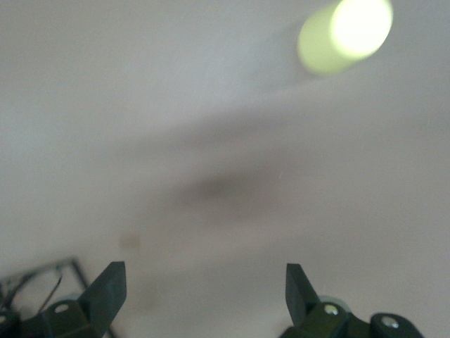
Lining up the fingers on the holder at <42, 278> means moving them ten inches left and five inches down.
Lining up the fingers on the yellow cup at <344, 36> means moving them five inches right and seven inches up.
The camera sees the yellow cup at <344, 36> at a depth of ten inches.
